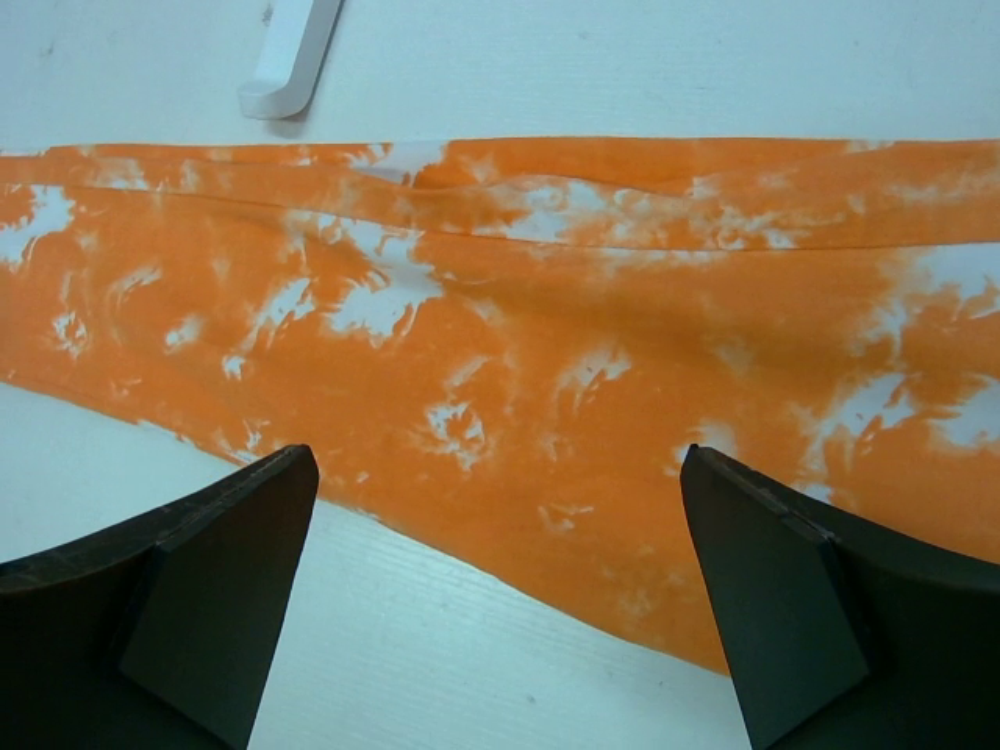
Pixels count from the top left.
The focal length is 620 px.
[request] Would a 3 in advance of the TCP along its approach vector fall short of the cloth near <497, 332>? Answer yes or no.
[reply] Yes.
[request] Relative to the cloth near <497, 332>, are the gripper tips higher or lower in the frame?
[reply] Lower.
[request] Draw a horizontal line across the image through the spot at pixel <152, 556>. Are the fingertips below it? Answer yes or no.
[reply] No.
